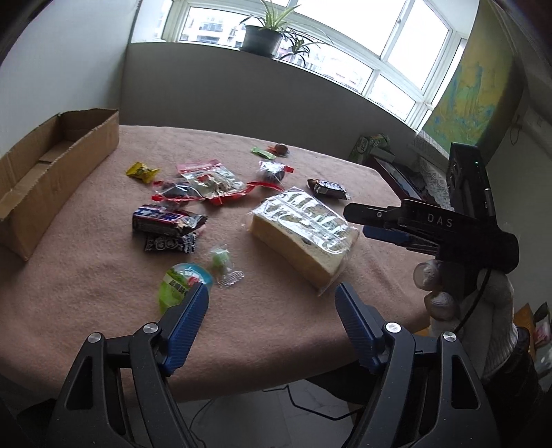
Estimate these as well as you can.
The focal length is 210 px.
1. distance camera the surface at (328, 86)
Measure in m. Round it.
0.71 meters.
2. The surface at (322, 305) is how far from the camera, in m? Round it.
I'd say 0.20 meters.
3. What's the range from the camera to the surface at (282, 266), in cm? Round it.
Its depth is about 21 centimeters.
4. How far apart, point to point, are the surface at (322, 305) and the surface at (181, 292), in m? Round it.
Best guess: 0.13 meters.
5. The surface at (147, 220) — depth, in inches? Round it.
Depth: 7 inches.
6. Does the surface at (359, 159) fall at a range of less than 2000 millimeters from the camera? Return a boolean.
True
